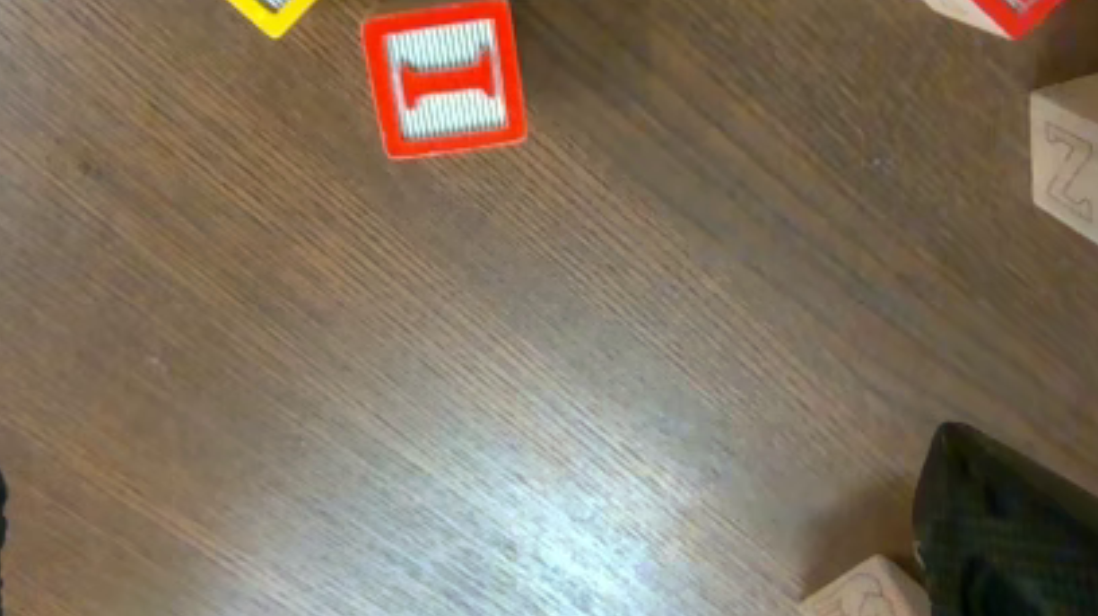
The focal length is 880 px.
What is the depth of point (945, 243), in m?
0.214
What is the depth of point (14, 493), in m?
0.259
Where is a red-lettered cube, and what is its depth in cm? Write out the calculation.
Location: (440, 28)
Opposite edges: (372, 80), (516, 58)
Span in the image = sqrt((516 - 372)^2 + (80 - 58)^2) = 146 px
Physical span: about 2.9 cm
Distance = focal length * physical span / span in the image = 880 * 2.9 / 146 = 17.5 cm
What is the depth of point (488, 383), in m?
0.236
